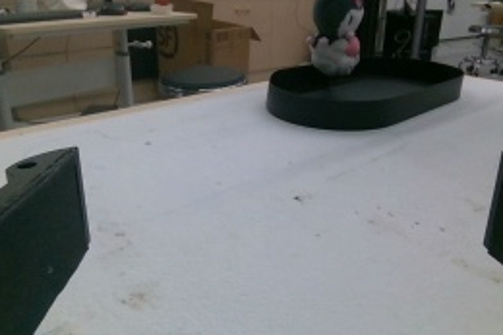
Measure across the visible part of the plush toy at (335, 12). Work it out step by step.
Real size ≈ 5.7 cm
Edges: (315, 11), (363, 15)
Apparent size = sqrt((363 - 315)^2 + (15 - 11)^2) = 48 px
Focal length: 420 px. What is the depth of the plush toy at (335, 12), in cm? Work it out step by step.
Depth = focal length * real size / apparent size = 420 * 5.7 / 48 = 49.9 cm
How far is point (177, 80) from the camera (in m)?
1.44
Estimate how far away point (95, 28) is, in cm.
142.2
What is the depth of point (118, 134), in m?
0.40
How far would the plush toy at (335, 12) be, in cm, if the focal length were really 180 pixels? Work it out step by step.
Depth = focal length * real size / apparent size = 180 * 5.7 / 48 = 21.4 cm
